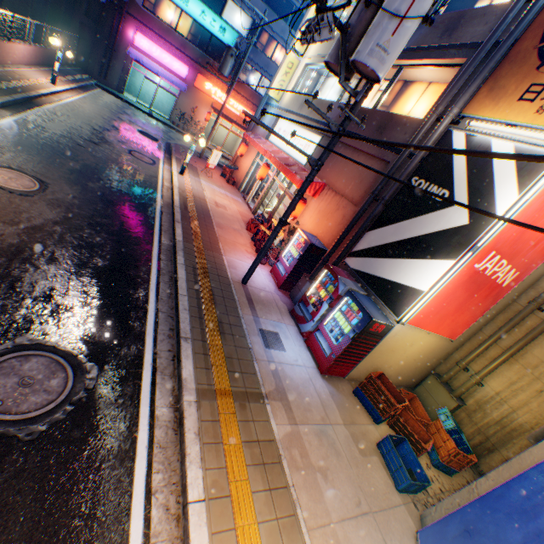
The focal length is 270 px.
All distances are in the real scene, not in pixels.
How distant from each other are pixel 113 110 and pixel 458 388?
24919mm

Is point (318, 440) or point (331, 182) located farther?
point (331, 182)

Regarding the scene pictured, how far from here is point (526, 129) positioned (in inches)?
223

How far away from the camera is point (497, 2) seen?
8.16 metres

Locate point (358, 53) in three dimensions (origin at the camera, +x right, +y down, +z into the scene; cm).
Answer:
(172, -435, 541)

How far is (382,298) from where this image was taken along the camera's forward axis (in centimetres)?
701

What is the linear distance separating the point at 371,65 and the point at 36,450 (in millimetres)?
8044

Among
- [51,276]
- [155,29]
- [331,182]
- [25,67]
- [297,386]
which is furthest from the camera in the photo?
[155,29]

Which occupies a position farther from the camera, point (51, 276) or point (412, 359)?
point (412, 359)

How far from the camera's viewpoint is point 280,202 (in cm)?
1397

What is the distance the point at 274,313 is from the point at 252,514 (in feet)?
16.6

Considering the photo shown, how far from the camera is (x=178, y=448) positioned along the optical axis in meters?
4.04

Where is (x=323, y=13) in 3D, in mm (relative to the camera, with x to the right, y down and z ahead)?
(1024, -5152, 5414)

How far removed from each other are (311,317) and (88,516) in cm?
611

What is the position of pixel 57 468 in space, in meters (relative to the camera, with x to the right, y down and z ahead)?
(-2.52, 2.31, 3.19)

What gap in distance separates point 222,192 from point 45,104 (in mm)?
8957

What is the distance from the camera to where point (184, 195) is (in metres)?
12.4

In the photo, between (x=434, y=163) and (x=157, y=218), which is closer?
(x=434, y=163)

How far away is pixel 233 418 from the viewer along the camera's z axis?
4.70 metres

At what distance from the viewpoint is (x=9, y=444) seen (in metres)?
3.13

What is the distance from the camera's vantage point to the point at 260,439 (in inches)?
183

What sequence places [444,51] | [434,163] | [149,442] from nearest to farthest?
[149,442]
[434,163]
[444,51]

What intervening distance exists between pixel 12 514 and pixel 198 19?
104ft
